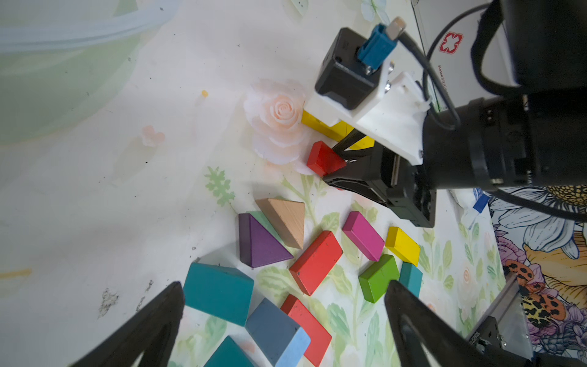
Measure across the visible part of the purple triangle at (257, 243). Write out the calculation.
True size ~ 3.7 cm
Opposite edges: (240, 260), (269, 232)
Size in pixels = sqrt((269 - 240)**2 + (260 - 232)**2) = 40 px
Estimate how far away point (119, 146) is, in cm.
15.8
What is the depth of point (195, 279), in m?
0.163
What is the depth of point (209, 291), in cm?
15.8
